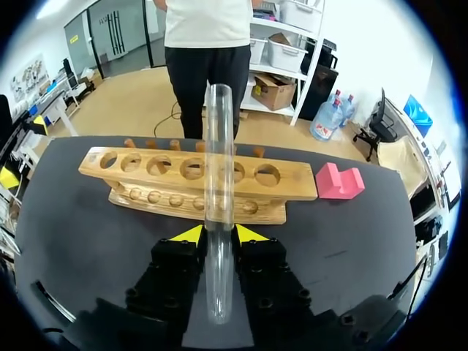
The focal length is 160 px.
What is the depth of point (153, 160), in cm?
12.6
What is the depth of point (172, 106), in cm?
162.2
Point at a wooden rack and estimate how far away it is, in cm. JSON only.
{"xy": [289, 182], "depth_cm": 11.6}
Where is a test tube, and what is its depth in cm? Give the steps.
Position in the image: (218, 131)
Edges: (205, 203), (233, 203)
Apparent size = 233 − 205 = 28 px
Real size ≈ 1.9 cm
Distance from the camera = focal length × real size / apparent size = 160 × 1.9 / 28 = 10.9 cm
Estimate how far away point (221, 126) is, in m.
0.12
